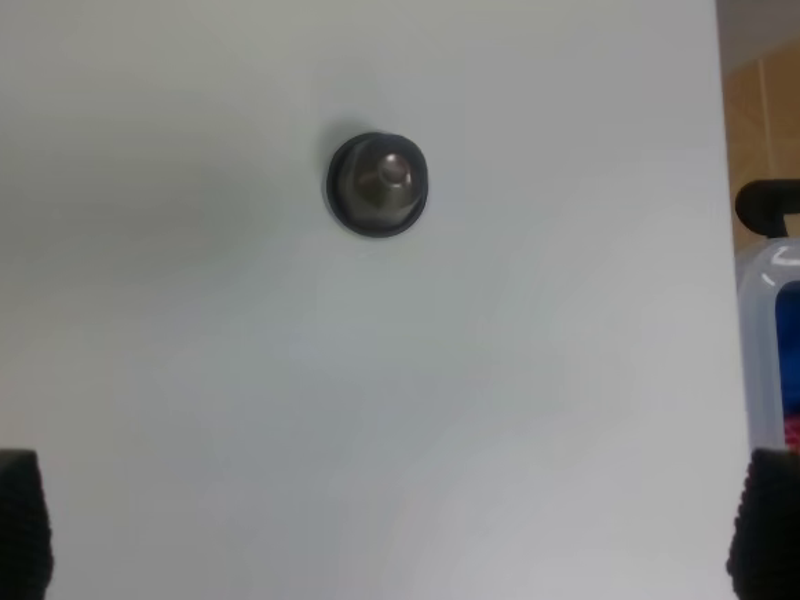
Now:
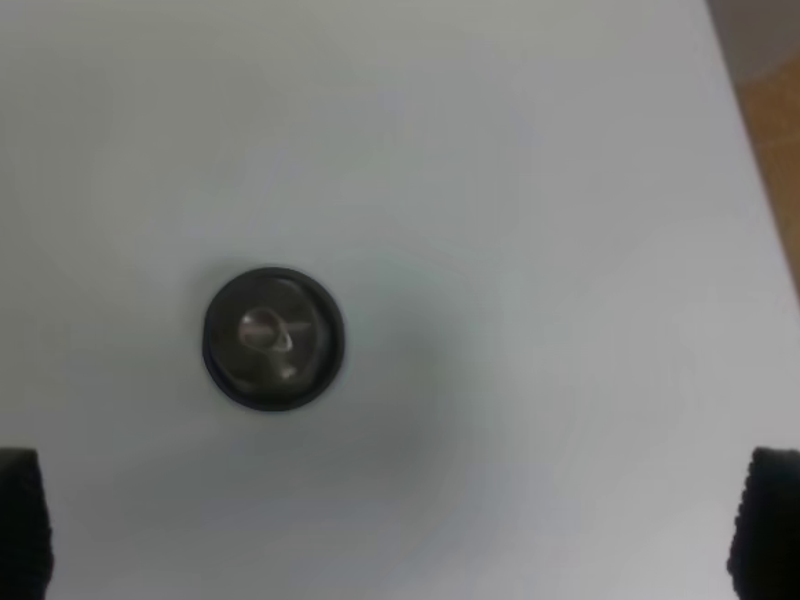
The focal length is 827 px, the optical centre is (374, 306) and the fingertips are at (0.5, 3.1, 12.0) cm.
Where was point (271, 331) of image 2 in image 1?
[403, 172]
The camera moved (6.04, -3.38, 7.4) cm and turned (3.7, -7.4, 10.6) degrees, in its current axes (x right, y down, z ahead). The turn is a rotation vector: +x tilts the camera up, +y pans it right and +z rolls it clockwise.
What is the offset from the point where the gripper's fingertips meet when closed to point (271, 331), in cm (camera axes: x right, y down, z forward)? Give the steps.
Match in image 1: (403, 172)
Lens distortion: small
Without the rotation = (403, 172) rotated by (-3.7, 7.4, -10.6) degrees = (489, 212)
Parallax in x = 489 - 271 = 218 px
Pixels from centre = 489 - 374 = 115 px
Depth = (focal length * move right - pixels from centre * move ahead) / parallax = (827 * 6.04 - 115 * 7.4) / 218 = (4995.08 - 851) / 218 = 4144.08 / 218 = 19.0 cm
Right of the camera = (x - centre x) * depth / focal length = (271 - 374) * 19.0 / 827 = -2.4 cm
Down from the camera = (y - centre y) * depth / focal length = (331 - 306) * 19.0 / 827 = 0.6 cm
From the fingertips = (right, down, depth) - fingertips = (-2.4, 0.6, 19.0) - (0.5, 3.1, 12.0) = (-2.9, -2.5, 7.0) cm
If I closed now, would that point be between the fingertips? no
